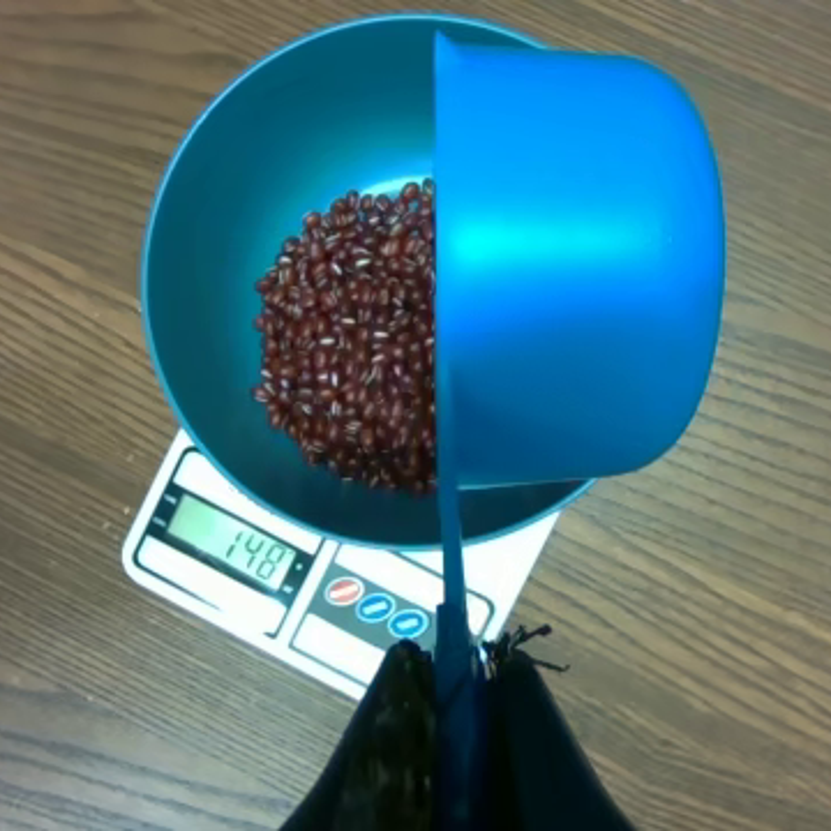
Input: How far are the pincers' tips from the white scale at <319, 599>, in centimeters? Round it.
Output: about 22 centimetres
Input: Tell me whether the jaws would still fall short of the bowl at <315, 128> once pushed 31 centimetres along their axis.
Output: no
Input: From the jaws, how far left or right is the bowl at <315, 128>, in centimeters? Round it.
Output: 6 centimetres to the left
